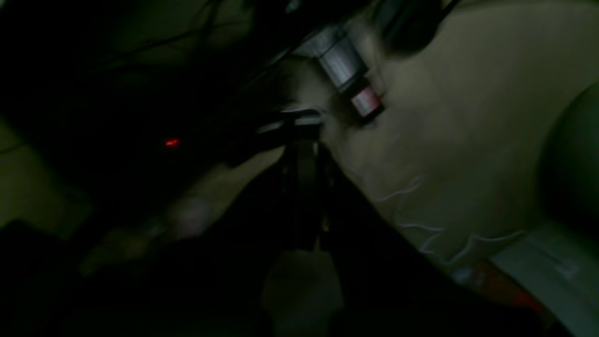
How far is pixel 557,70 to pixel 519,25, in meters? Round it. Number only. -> 0.05
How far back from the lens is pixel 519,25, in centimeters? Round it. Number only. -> 15
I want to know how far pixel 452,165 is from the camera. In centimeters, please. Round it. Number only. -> 18
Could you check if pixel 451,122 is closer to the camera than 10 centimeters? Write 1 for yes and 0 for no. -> 0
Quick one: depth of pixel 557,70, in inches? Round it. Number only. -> 7
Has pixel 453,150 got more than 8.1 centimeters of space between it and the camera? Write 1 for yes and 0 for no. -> 1
